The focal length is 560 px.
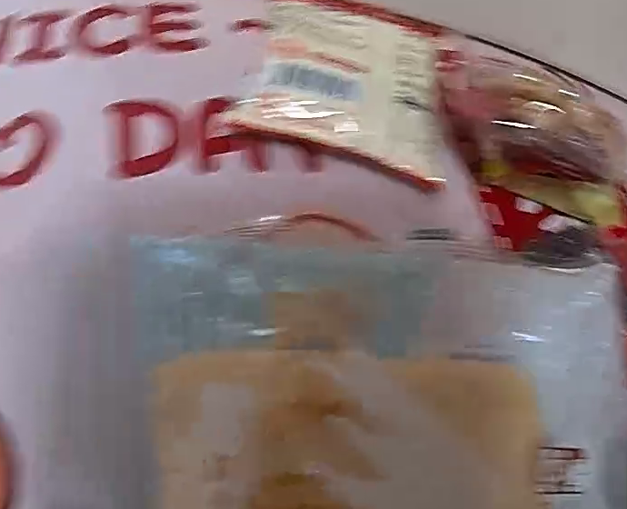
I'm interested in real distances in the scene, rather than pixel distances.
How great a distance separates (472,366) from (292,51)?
0.116m

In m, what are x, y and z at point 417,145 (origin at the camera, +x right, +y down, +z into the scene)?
(0.033, -0.035, 0.173)

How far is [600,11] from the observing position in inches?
8.28

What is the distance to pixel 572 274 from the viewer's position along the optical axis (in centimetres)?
14.1

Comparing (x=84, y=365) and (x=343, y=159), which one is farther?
(x=343, y=159)

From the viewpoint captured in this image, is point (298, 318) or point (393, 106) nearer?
point (298, 318)

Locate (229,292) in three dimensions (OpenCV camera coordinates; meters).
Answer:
(-0.017, 0.008, 0.114)

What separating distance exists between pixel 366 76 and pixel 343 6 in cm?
4.1

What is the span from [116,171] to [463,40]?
167mm

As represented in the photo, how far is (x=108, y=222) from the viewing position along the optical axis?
0.469 feet

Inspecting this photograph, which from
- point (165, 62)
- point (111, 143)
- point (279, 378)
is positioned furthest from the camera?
point (165, 62)

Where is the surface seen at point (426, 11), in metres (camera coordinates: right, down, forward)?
(0.050, -0.107, 0.224)

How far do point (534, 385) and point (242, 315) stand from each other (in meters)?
0.069

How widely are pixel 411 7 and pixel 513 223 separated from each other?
104mm

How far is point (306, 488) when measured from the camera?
3.72 inches

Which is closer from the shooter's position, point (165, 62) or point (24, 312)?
point (24, 312)

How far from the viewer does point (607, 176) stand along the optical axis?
156 millimetres

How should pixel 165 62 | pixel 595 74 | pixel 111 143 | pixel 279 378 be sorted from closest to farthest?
pixel 279 378 < pixel 111 143 < pixel 165 62 < pixel 595 74

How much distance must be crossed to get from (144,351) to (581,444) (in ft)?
0.352

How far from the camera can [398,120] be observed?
0.173 m

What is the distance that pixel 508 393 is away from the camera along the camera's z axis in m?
0.117

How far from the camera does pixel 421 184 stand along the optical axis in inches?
7.11

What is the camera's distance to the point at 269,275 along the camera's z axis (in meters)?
0.118
